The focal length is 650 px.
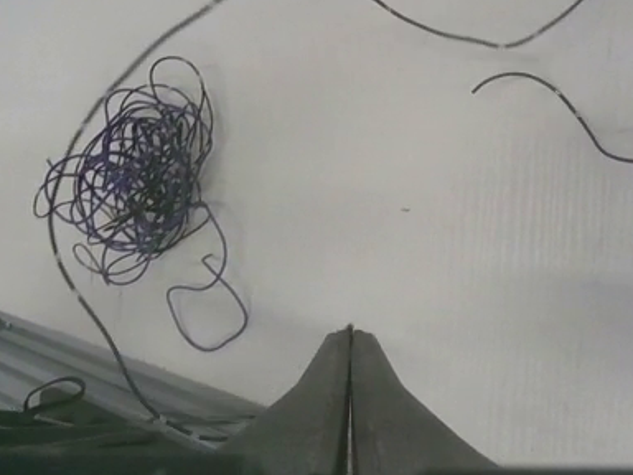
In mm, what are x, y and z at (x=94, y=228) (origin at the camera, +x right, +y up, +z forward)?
(-153, 6, 454)

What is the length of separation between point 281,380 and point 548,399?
6.52 inches

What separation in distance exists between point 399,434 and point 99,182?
1.321ft

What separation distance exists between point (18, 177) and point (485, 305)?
463 mm

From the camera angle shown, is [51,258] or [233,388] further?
[51,258]

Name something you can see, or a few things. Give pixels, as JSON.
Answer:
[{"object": "cables", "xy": [129, 178]}]

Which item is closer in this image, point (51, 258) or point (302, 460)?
point (302, 460)

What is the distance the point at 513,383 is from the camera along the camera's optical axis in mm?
291

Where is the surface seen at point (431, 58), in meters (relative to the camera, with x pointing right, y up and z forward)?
(0.056, 0.087, 0.318)

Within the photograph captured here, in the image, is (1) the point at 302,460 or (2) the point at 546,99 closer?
(1) the point at 302,460

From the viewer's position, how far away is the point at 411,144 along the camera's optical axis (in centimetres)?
32.5

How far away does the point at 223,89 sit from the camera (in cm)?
41.5

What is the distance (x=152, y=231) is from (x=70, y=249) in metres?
0.14

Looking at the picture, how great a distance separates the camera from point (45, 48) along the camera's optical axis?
1.823ft

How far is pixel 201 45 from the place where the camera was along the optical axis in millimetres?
427

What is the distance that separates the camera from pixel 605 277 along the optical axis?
0.26m

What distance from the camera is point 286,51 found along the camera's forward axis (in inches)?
14.95

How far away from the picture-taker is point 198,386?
0.44m
